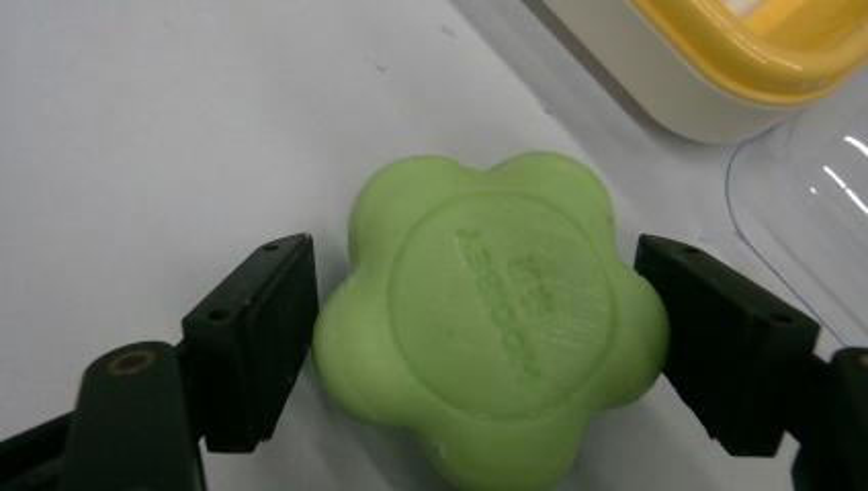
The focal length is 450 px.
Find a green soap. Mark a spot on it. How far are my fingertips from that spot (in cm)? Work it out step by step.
Where the fingertips would meet: pixel (468, 271), depth ≈ 11.2 cm
Green soap: pixel (492, 332), depth ≈ 7.3 cm
Forward = object depth − fingertip depth = 7.3 − 11.2 = -3.9 cm
Right of the fingertips ≈ 0.1 cm
Down from the fingertips ≈ 0.8 cm
Distance = √(forward² + right² + down²) = √((-3.9)² + 0.1² + 0.8²) = 4.0 cm
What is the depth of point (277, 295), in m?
0.071
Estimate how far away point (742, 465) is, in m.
0.101
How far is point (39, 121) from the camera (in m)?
0.110
